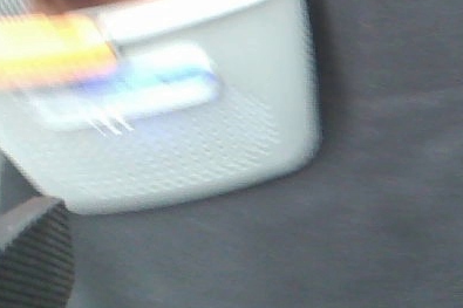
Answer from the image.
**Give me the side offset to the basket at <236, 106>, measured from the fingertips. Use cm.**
Should be 4.0 cm to the left.

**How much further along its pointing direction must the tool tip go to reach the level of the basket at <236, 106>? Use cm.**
25.8 cm ahead.

